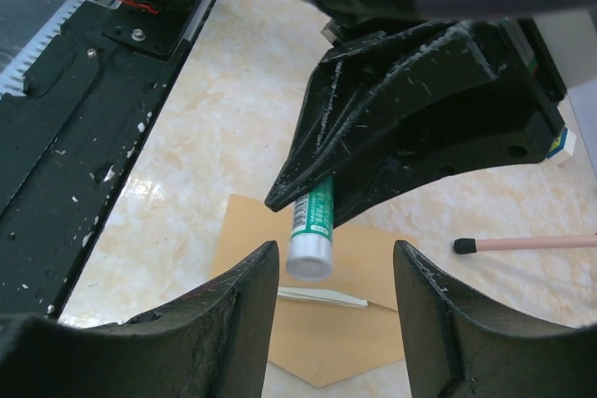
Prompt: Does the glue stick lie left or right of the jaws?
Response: In the photo, the glue stick is found to the left of the gripper.

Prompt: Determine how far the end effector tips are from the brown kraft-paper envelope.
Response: The gap from the gripper tips to the brown kraft-paper envelope is around 21.7 cm.

